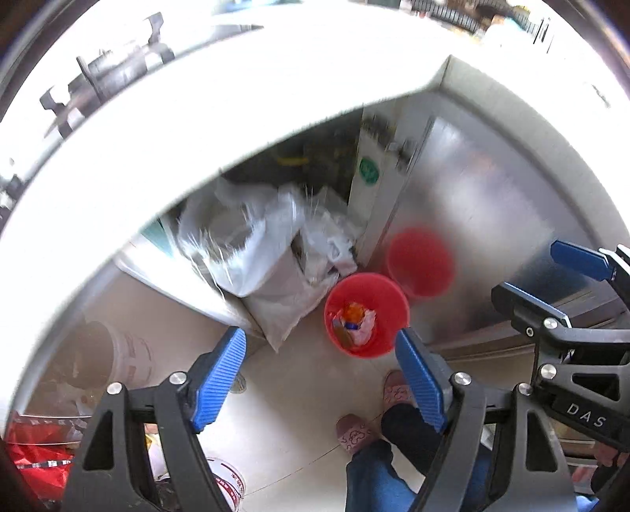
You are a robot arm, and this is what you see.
[request] is the spot at pixel column 206, row 392 closer than 5 cm to the camera
Answer yes or no.
[reply] no
[request] is the spot at pixel column 466, row 140 closer than 30 cm to the camera
Answer yes or no.
[reply] yes
[request] is the spot at pixel column 310, row 442 closer than 200 cm to the camera
Answer yes or no.
[reply] yes
[request] is the spot at pixel column 264, row 163 closer than 60 cm to the camera
Answer yes or no.
[reply] yes
[request] is the spot at pixel column 241, row 125 closer than 7 cm to the camera
Answer yes or no.
[reply] no
[request] is the spot at pixel column 289, row 203 closer than 15 cm to the camera
Answer yes or no.
[reply] no
[request] how far away is the spot at pixel column 206, row 392 from the spot at pixel column 241, row 125
Use cm. Digits only.
[reply] 12.5
[request] From the camera, how far is the spot at pixel column 231, row 93 (cm)? Digits only.
[reply] 8.9
